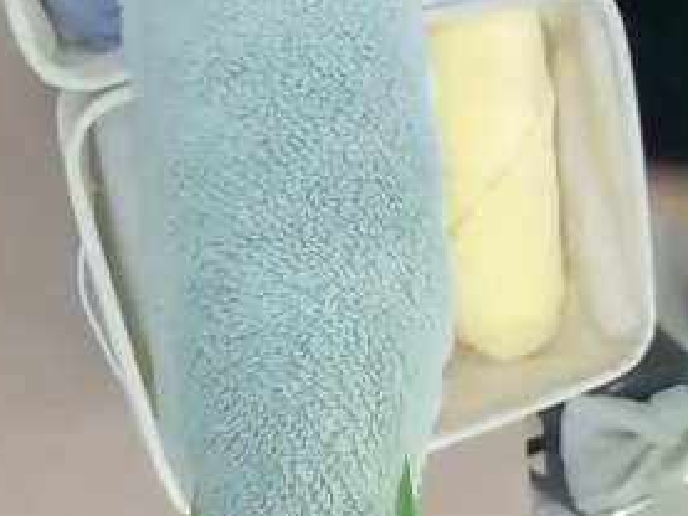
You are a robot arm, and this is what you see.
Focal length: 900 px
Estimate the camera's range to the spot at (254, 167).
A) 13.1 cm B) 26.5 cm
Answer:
A)
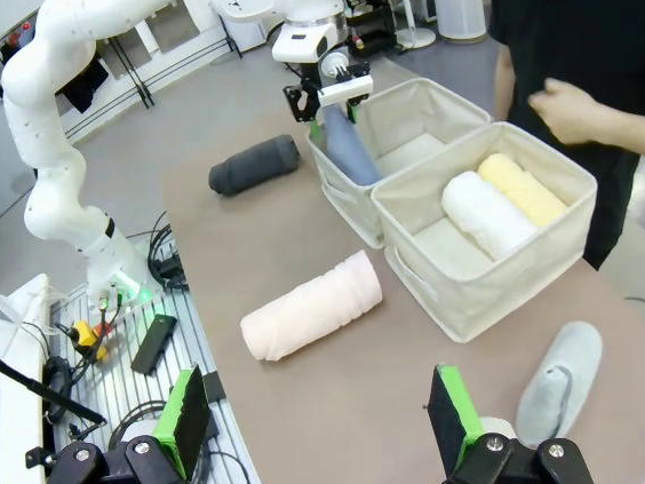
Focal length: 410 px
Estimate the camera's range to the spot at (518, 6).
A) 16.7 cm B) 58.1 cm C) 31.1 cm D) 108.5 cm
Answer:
B)
